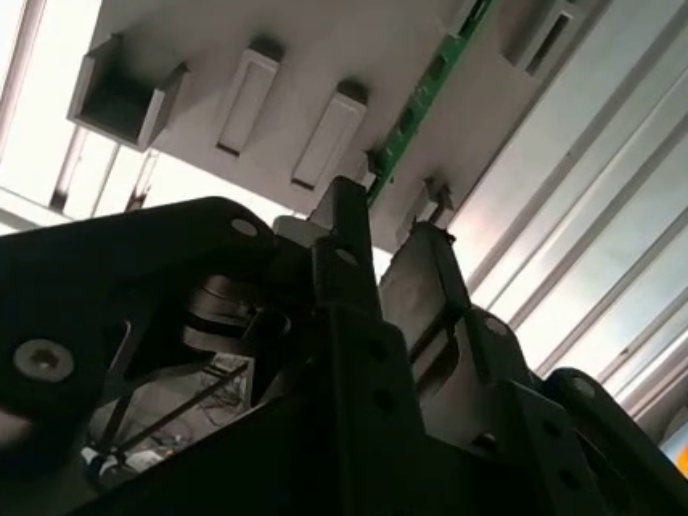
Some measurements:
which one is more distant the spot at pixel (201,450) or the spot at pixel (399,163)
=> the spot at pixel (399,163)
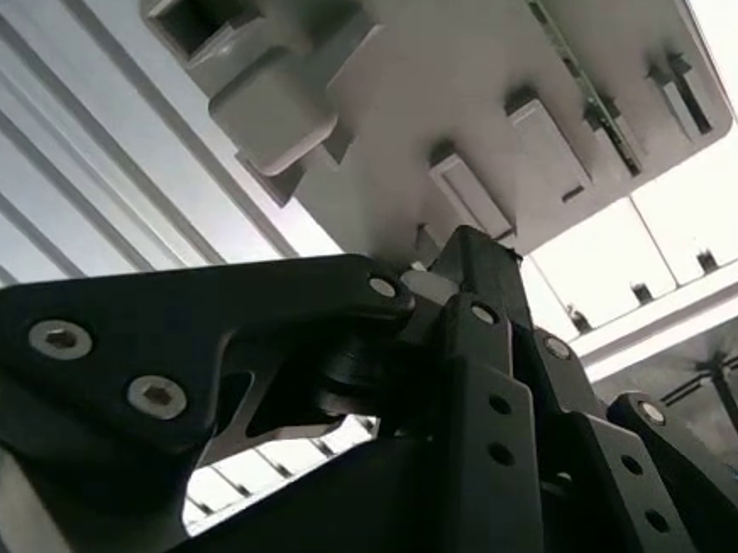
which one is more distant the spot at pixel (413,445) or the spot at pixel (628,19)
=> the spot at pixel (628,19)
